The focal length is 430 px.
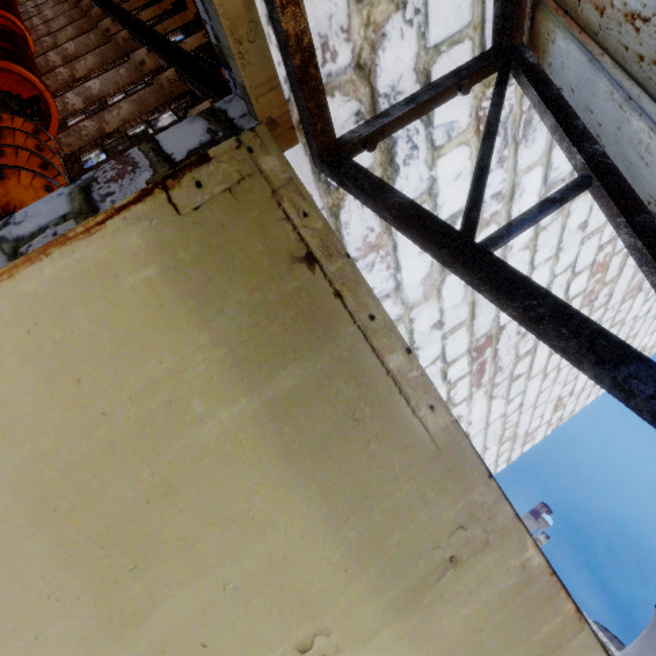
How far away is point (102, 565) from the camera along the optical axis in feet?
4.03

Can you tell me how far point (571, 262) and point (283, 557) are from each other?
3.09m

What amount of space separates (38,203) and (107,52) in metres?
27.5

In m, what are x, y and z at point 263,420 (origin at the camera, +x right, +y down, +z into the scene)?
(-0.20, 0.27, 1.31)

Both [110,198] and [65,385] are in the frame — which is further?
[110,198]

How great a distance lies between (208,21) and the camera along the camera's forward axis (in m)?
1.31

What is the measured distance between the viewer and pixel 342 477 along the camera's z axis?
1.34 metres

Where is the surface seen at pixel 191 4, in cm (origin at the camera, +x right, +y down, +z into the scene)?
(-766, -1815, 2255)

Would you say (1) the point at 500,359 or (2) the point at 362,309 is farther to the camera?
(1) the point at 500,359

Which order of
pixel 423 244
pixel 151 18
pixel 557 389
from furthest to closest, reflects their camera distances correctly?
1. pixel 151 18
2. pixel 557 389
3. pixel 423 244

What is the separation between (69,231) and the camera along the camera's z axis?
4.03ft

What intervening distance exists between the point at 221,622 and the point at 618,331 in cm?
554

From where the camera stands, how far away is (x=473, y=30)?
1.59 meters

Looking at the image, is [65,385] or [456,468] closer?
[65,385]

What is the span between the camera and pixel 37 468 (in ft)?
3.95

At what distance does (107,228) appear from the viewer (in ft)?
4.09

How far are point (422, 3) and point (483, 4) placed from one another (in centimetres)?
29

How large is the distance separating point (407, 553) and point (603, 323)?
4.43 metres

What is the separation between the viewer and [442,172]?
200cm

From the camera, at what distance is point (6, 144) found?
650 centimetres

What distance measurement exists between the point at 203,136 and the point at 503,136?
144cm

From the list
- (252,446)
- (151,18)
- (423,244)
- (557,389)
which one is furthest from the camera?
(151,18)

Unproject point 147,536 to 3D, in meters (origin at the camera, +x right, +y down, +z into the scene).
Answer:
(-0.52, 0.59, 1.25)
